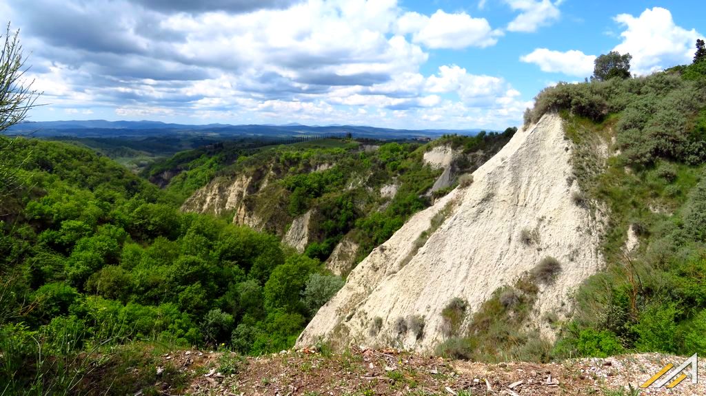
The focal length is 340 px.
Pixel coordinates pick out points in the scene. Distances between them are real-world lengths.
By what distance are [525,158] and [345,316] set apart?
506 inches

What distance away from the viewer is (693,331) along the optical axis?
802 cm

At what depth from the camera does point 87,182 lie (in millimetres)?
61656

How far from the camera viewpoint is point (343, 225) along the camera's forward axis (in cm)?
4528

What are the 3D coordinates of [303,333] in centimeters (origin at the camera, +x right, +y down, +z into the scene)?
(-280, 772, 1923)

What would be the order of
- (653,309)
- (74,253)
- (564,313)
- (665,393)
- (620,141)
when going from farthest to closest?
(74,253), (620,141), (564,313), (653,309), (665,393)

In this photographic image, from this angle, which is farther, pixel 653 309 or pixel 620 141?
pixel 620 141

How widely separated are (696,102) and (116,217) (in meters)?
42.9

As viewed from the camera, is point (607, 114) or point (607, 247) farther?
point (607, 114)

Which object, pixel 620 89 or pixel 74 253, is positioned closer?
pixel 620 89

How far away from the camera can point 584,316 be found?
10727mm

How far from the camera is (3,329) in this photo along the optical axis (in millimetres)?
5336

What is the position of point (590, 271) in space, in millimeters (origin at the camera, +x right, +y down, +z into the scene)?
(9460, 2938, 13484)

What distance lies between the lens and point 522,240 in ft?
50.7

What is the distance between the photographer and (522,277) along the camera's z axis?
1436cm

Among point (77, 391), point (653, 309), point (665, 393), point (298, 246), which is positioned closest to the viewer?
point (77, 391)

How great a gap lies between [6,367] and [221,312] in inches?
806

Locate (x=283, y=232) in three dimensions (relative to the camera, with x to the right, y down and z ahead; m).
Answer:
(-10.29, 5.07, 49.78)

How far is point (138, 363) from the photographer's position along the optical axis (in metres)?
6.92

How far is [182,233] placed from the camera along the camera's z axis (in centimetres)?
3572

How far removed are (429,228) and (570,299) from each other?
757 cm

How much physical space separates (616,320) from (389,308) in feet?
30.2

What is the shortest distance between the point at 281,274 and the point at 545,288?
721 inches
